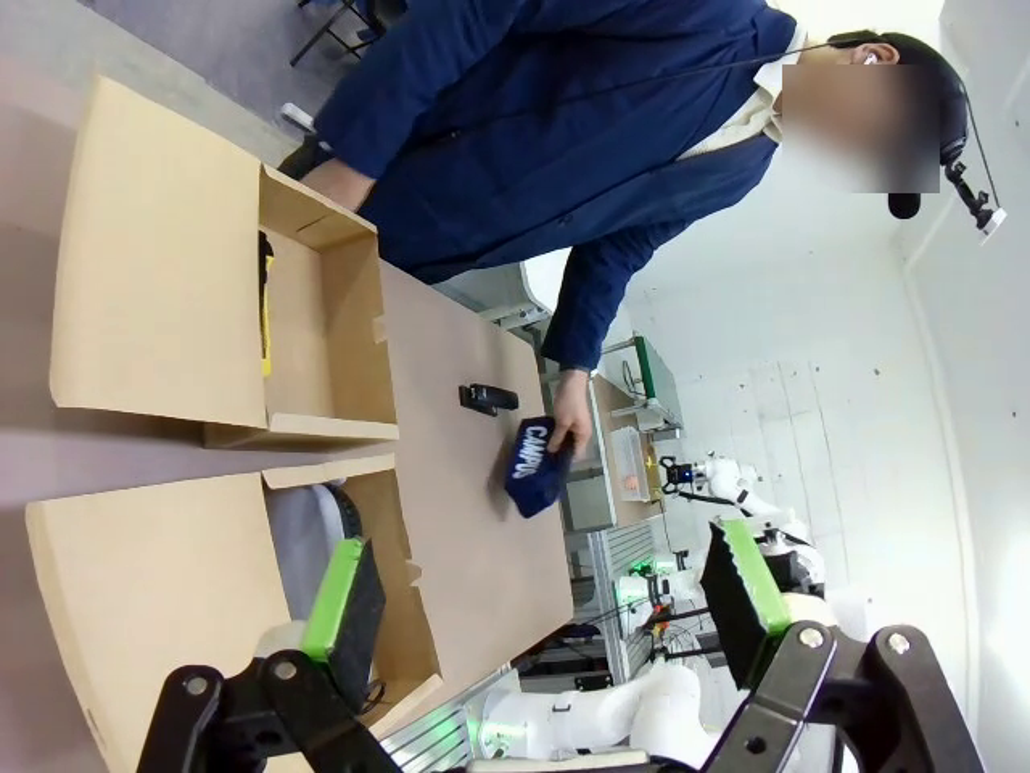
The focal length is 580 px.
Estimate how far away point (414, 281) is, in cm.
85.2
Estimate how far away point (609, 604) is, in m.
1.956
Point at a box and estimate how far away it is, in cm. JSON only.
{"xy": [160, 276], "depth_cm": 34.5}
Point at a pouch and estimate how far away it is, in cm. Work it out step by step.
Location: (536, 464)
Edge pixels: (507, 460), (565, 474)
Span in pixels = √((565 - 507)² + (474 - 460)²) = 60 px
Actual span ≈ 10.0 cm
Distance from the camera = focal length × actual span / span in pixels = 580 × 10.0 / 60 = 96.7 cm
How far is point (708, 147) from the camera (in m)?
0.689
